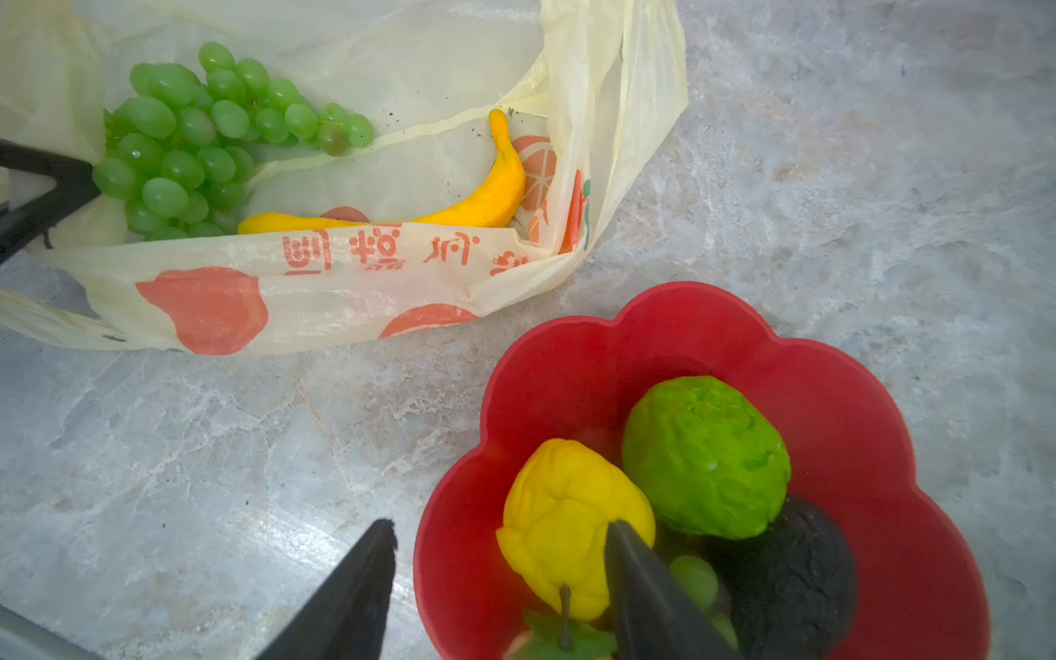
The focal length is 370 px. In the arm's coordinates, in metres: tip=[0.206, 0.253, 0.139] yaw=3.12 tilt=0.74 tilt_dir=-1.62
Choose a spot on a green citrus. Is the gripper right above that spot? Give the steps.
Green citrus: pixel (706, 457)
Where the gripper would land: (503, 492)
Gap right in the picture ≈ 0.088 m
Gap up in the picture ≈ 0.018 m
Picture right, in the arm's axes = (cos(yaw), sin(yaw)) = (cos(3.12), sin(3.12)) = (-1.000, 0.022)
Picture up, in the arm's axes = (-sin(yaw), cos(yaw)) = (-0.022, -1.000)
Move = gap right × picture right + gap up × picture up = 0.088 × (-1.000, 0.022) + 0.018 × (-0.022, -1.000) = (-0.088, -0.016) m
New position = tip + move = (0.206, 0.253) + (-0.088, -0.016) = (0.118, 0.237) m
Distance to move = √((-0.088)² + (-0.016)²) = 0.089 m
Lined up (within 0.02 m)? 0.089 ≥ 0.02, so no
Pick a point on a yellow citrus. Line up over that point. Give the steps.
Yellow citrus: pixel (566, 514)
Where the gripper would land: (503, 492)
Gap right in the picture ≈ 0.026 m
Gap up in the picture ≈ -0.004 m
Picture right, in the arm's axes = (cos(yaw), sin(yaw)) = (cos(3.12), sin(3.12)) = (-1.000, 0.022)
Picture up, in the arm's axes = (-sin(yaw), cos(yaw)) = (-0.022, -1.000)
Move = gap right × picture right + gap up × picture up = 0.026 × (-1.000, 0.022) + (-0.004) × (-0.022, -1.000) = (-0.026, 0.005) m
New position = tip + move = (0.206, 0.253) + (-0.026, 0.005) = (0.180, 0.258) m
Distance to move = √((-0.026)² + 0.005²) = 0.026 m
Lined up before the move (within 0.02 m)? 0.026 ≥ 0.02, so no
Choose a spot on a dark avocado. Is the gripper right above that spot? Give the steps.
Dark avocado: pixel (799, 571)
Where the gripper would land: (503, 492)
Gap right in the picture ≈ 0.135 m
Gap up in the picture ≈ -0.028 m
Picture right, in the arm's axes = (cos(yaw), sin(yaw)) = (cos(3.12), sin(3.12)) = (-1.000, 0.022)
Picture up, in the arm's axes = (-sin(yaw), cos(yaw)) = (-0.022, -1.000)
Move = gap right × picture right + gap up × picture up = 0.135 × (-1.000, 0.022) + (-0.028) × (-0.022, -1.000) = (-0.134, 0.031) m
New position = tip + move = (0.206, 0.253) + (-0.134, 0.031) = (0.072, 0.284) m
Distance to move = √((-0.134)² + 0.031²) = 0.138 m
Lined up (within 0.02 m)? 0.138 ≥ 0.02, so no
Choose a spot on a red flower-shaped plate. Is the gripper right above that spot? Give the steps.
Red flower-shaped plate: pixel (857, 400)
Where the gripper would land: (503, 492)
Gap right in the picture ≈ 0.183 m
Gap up in the picture ≈ 0.044 m
Picture right, in the arm's axes = (cos(yaw), sin(yaw)) = (cos(3.12), sin(3.12)) = (-1.000, 0.022)
Picture up, in the arm's axes = (-sin(yaw), cos(yaw)) = (-0.022, -1.000)
Move = gap right × picture right + gap up × picture up = 0.183 × (-1.000, 0.022) + 0.044 × (-0.022, -1.000) = (-0.184, -0.040) m
New position = tip + move = (0.206, 0.253) + (-0.184, -0.040) = (0.022, 0.213) m
Distance to move = √((-0.184)² + (-0.040)²) = 0.188 m
Lined up (within 0.02 m)? 0.188 ≥ 0.02, so no
